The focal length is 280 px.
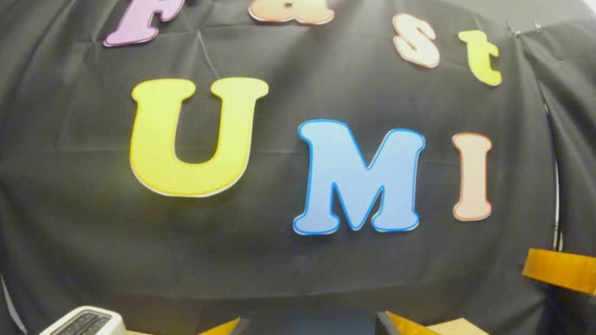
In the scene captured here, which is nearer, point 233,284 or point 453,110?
point 233,284

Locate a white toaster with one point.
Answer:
(83, 334)

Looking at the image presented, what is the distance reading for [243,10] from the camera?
0.685 metres

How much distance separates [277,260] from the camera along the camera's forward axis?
63.9 centimetres

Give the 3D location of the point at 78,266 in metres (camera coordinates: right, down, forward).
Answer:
(-0.631, 0.293, 0.559)

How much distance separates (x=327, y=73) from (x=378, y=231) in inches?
19.41

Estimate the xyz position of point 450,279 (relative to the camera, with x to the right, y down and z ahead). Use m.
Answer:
(0.475, 0.384, 0.704)

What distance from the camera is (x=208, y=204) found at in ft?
2.049

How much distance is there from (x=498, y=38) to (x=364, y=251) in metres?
1.132

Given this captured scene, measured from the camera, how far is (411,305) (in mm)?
678

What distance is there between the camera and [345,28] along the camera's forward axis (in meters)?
0.720

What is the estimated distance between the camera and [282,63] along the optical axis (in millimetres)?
687

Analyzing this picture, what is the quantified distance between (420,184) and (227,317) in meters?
0.622

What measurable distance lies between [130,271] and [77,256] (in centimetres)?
18.8

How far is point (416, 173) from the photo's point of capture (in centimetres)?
71.6

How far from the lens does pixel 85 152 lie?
58.4 cm
